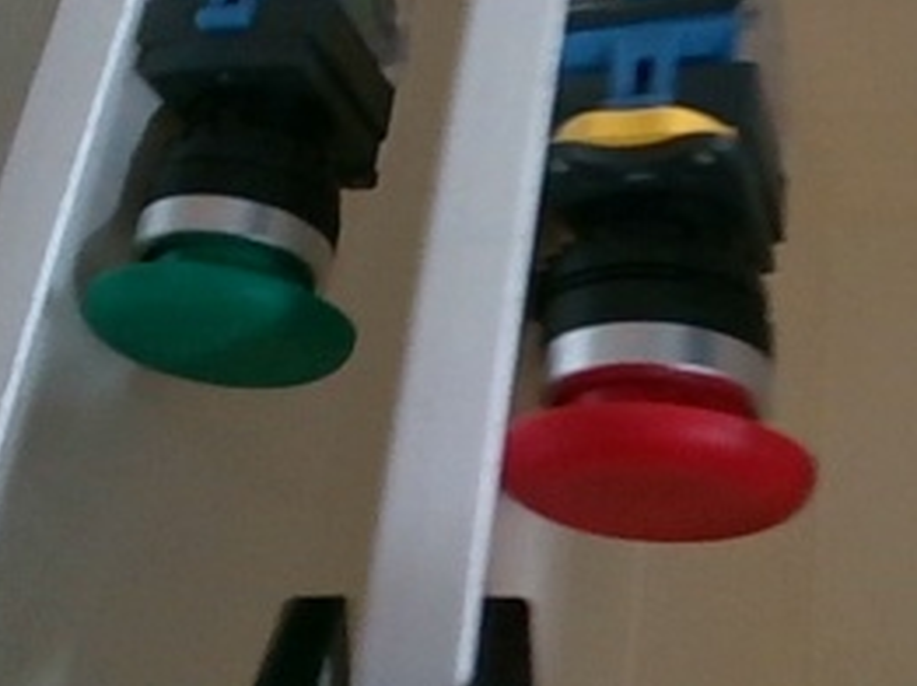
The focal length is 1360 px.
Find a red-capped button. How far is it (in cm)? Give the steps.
Position in the image: (659, 467)
Endpoints: (510, 442), (805, 502)
Apparent span = √((805 - 510)² + (502 - 442)²) = 301 px
Physical span ≈ 3.5 cm
Depth = focal length · physical span / apparent span = 1360 · 3.5 / 301 = 15.8 cm
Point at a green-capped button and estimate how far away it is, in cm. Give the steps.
Position in the image: (225, 309)
Endpoints: (82, 311), (341, 311)
Apparent span = 341 - 82 = 259 px
Physical span ≈ 3.4 cm
Depth = focal length · physical span / apparent span = 1360 · 3.4 / 259 = 17.9 cm
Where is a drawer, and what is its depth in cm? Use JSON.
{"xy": [498, 82], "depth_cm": 16.9}
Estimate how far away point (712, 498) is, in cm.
15.5
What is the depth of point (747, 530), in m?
0.16
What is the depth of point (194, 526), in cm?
20.6
